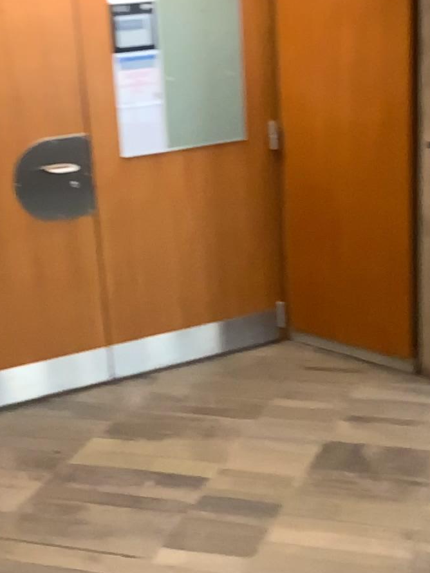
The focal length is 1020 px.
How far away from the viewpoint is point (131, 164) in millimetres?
4552

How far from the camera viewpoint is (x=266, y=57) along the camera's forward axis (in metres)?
4.79

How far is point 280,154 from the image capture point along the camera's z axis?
191 inches

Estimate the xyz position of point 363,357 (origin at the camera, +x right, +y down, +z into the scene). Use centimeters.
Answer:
(68, 32, 470)

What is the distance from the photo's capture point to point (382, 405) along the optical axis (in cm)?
421

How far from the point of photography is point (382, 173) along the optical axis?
4385mm

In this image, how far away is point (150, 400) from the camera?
443cm

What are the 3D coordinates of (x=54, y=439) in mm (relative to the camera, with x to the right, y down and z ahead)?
(-649, 618, 4069)

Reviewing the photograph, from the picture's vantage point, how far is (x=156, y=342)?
481cm

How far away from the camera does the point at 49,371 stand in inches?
179

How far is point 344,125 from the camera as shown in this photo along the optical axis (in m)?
4.49
